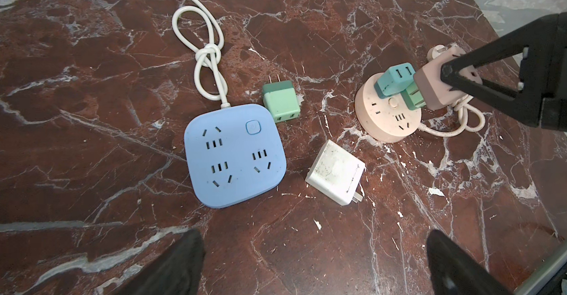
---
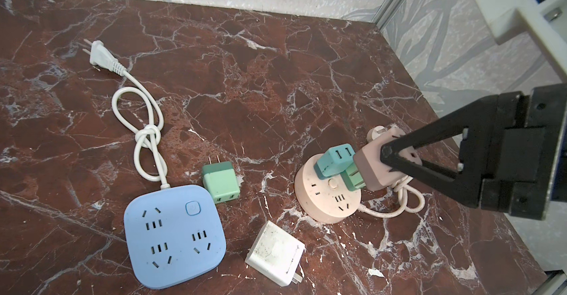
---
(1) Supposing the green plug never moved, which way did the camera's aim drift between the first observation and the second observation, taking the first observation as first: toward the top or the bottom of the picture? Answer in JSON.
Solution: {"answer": "the top"}
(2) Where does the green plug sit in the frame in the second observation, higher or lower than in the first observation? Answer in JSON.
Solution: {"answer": "lower"}
